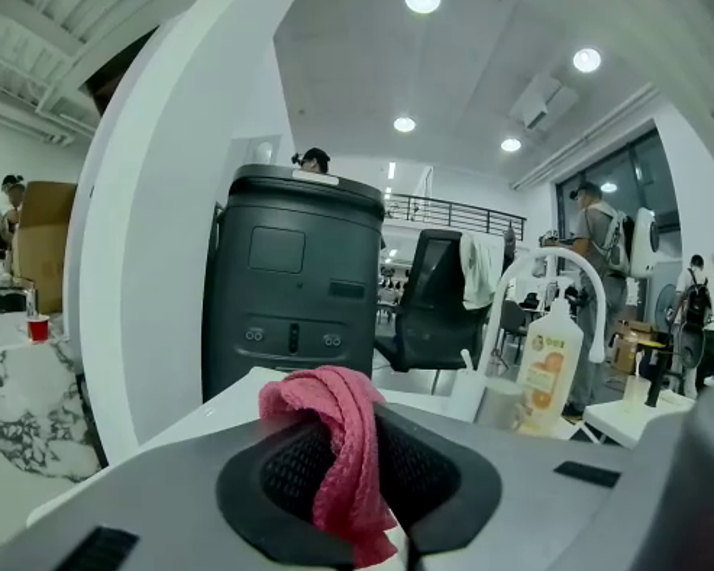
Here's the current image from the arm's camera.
**Question:** What distance separates the cloth @ (358, 448) from the camera? [cm]
**Answer:** Approx. 8 centimeters.

**Question:** How do the surface at (469, 319) and the surface at (446, 206) compare, which is closer to the camera?
**Answer:** The surface at (469, 319).

**Question:** Is the surface at (343, 173) nearer than 800 centimeters to the camera or not? Yes or no?
**Answer:** Yes.

**Question:** Okay, the surface at (420, 128) versus the surface at (193, 244): which one's closer to the camera?
**Answer:** The surface at (193, 244).

**Question:** Give me the range from the camera to the surface at (267, 228). [cm]
**Answer:** Approx. 61 centimeters.

